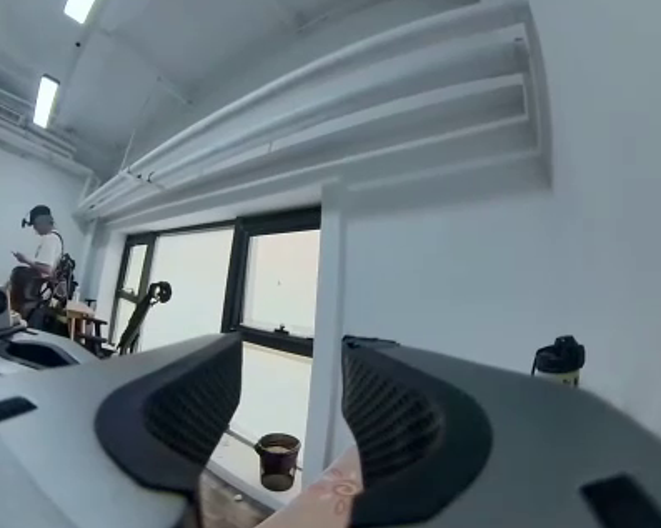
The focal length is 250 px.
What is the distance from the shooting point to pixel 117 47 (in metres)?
1.33

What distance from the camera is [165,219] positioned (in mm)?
2133

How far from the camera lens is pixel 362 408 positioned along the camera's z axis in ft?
0.33

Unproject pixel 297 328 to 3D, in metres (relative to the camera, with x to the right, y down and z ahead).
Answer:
(-0.211, 0.429, 1.655)

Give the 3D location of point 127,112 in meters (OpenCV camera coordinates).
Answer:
(-2.625, -1.891, 2.230)

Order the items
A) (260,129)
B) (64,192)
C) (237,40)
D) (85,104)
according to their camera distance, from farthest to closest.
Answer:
(64,192)
(85,104)
(237,40)
(260,129)

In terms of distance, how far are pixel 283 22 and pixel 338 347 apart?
238.2 centimetres

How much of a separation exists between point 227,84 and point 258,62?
395 millimetres

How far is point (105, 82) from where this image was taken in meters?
1.70

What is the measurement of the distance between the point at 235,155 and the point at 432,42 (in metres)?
1.22

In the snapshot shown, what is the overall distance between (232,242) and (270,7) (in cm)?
198.0

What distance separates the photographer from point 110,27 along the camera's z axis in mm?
1110

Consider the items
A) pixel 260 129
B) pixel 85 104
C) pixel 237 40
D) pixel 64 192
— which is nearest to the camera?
pixel 260 129

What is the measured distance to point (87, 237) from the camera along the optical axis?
316.1 centimetres

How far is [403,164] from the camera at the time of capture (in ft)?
3.73

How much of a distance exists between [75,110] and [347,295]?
426.5 cm

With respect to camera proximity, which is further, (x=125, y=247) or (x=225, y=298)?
(x=125, y=247)

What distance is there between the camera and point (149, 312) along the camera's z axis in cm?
261.9

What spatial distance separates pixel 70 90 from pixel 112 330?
3.54 metres

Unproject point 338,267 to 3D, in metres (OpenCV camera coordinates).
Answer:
(0.040, 0.016, 1.210)

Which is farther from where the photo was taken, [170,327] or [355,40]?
[170,327]

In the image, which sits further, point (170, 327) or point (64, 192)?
point (64, 192)

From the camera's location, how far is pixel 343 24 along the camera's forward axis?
4.258ft
